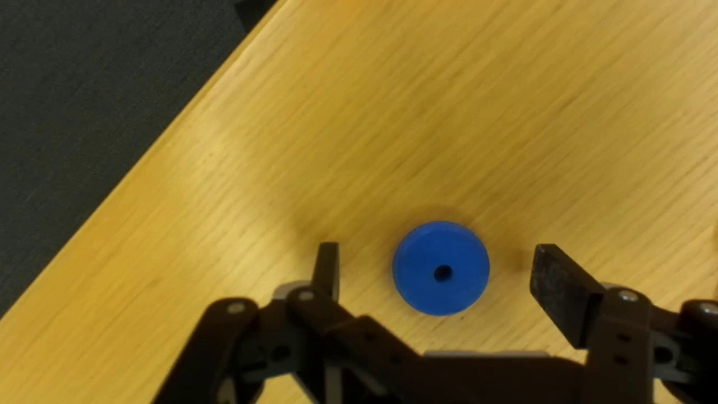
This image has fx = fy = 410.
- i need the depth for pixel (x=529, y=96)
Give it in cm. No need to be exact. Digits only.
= 15
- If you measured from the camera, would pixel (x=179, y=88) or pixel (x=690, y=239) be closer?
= pixel (x=690, y=239)
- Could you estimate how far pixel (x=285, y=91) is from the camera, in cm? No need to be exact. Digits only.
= 15
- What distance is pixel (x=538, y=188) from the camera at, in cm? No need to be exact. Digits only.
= 16
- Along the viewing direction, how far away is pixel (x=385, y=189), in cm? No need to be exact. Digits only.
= 16
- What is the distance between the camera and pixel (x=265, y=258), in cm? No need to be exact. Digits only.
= 17
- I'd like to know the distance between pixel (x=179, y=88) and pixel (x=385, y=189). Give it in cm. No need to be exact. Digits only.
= 107
